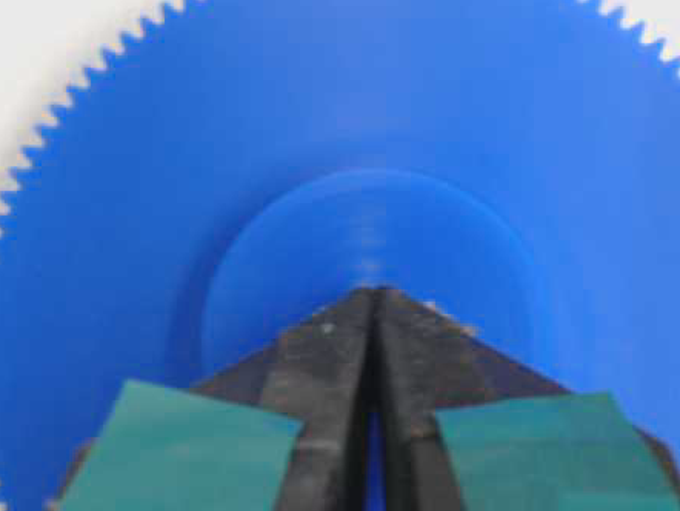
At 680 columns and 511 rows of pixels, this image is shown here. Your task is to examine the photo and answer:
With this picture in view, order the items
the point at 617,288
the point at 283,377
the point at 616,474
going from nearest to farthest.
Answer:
the point at 616,474
the point at 283,377
the point at 617,288

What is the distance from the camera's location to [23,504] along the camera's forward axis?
0.15 metres

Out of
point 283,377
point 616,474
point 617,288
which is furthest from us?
point 617,288

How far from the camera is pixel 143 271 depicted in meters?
0.16

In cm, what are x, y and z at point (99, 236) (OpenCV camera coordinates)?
(-3.8, -0.3, 15.6)

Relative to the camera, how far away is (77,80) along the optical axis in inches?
5.88

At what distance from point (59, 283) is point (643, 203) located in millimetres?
93

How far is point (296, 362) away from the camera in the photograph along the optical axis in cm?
11.1

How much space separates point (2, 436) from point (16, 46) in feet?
0.20

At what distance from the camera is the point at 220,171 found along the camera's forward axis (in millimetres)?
156

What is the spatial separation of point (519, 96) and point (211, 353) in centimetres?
6.4

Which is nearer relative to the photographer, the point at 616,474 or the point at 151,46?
the point at 616,474

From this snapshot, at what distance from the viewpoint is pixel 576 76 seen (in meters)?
0.15

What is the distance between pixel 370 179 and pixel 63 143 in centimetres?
4.9

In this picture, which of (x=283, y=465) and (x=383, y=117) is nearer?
(x=283, y=465)

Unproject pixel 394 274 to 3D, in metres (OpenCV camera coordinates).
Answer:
(0.009, 0.003, 0.156)

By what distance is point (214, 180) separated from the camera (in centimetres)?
15.6

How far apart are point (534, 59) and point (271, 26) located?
42 millimetres

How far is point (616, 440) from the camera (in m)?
0.08

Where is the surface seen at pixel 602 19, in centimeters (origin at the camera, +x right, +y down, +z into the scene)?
(4.1, -3.7, 15.4)

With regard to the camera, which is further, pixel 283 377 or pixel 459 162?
pixel 459 162

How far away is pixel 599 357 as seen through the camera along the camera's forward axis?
6.07 inches
